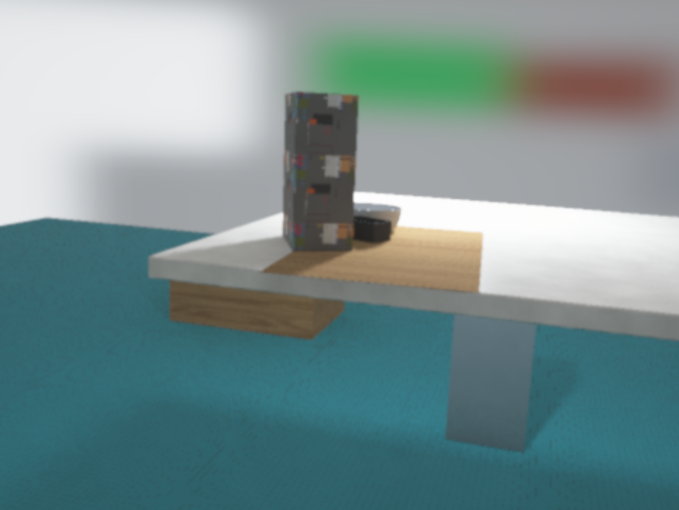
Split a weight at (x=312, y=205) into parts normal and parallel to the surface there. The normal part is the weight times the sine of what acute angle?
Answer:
About 0 degrees
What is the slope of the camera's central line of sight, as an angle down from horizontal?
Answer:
About 12 degrees
